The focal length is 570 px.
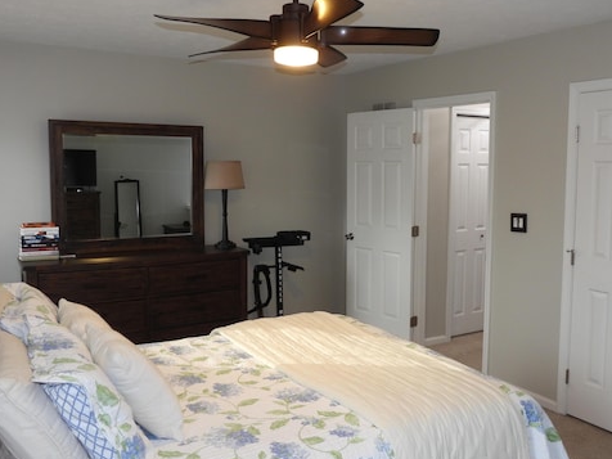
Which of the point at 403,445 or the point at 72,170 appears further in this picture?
the point at 72,170

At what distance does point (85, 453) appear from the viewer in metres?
1.65

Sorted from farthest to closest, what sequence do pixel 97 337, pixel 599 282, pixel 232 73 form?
pixel 232 73 → pixel 599 282 → pixel 97 337

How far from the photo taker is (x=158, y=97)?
4483mm

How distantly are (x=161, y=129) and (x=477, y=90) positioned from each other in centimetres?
237

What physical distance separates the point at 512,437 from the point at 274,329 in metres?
1.31

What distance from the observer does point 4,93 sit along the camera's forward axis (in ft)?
13.0

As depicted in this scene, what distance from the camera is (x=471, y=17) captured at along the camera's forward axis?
127 inches

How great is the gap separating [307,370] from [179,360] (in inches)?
23.6

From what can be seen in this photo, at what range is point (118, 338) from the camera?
6.62 ft

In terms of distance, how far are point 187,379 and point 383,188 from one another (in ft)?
9.39

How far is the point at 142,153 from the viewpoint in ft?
14.4

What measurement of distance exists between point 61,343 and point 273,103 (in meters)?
3.49

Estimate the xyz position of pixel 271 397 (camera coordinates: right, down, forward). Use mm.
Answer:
(-126, 626, 2147)

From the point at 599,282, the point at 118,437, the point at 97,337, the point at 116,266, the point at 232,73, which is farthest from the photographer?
the point at 232,73

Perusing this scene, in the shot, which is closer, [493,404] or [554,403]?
[493,404]

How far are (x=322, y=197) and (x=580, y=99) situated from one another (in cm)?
250

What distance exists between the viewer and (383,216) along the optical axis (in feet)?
15.8

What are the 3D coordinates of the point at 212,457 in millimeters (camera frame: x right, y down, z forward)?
(-278, 681, 1737)

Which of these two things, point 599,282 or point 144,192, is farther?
point 144,192

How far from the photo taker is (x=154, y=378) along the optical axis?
1897 millimetres

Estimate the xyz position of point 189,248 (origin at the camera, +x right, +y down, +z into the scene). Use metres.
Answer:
(-0.92, 0.15, 4.57)

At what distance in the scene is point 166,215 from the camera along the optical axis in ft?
14.9
